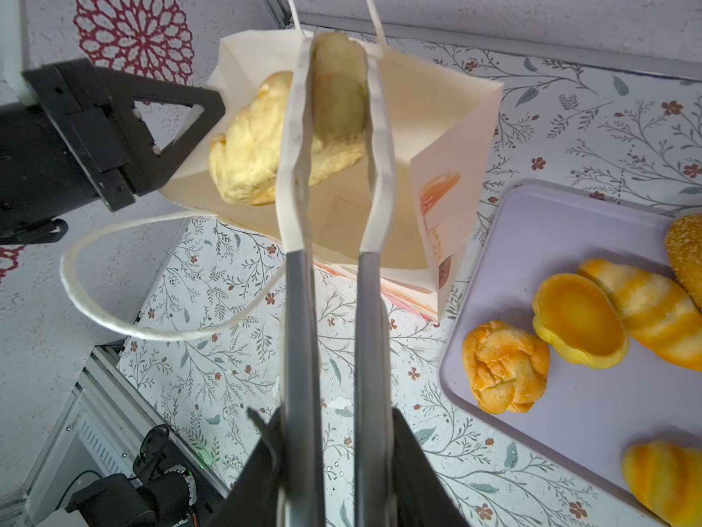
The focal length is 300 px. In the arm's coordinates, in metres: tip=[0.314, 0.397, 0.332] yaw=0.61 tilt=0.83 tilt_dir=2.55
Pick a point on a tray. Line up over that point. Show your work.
Tray: at (582, 424)
Spot straight below the gripper: (336, 425)
Gap right in the image: about 0.153 m
Gap up in the image: about -0.047 m
Image right, in the arm's axes = (cos(yaw), sin(yaw)) = (cos(0.61), sin(0.61)) = (0.820, 0.573)
Image up, in the arm's axes = (-sin(yaw), cos(yaw)) = (-0.573, 0.820)
Move = gap right * image right + gap up * image up = 0.153 * (0.820, 0.573) + (-0.047) * (-0.573, 0.820) = (0.152, 0.049) m
Target = tip + move = (0.314, 0.397) + (0.152, 0.049) = (0.466, 0.446) m
Distance to move = sqrt(0.152^2 + 0.049^2) = 0.160 m
Lined up before moving (within 0.02 m)? 0.160 >= 0.02, so no
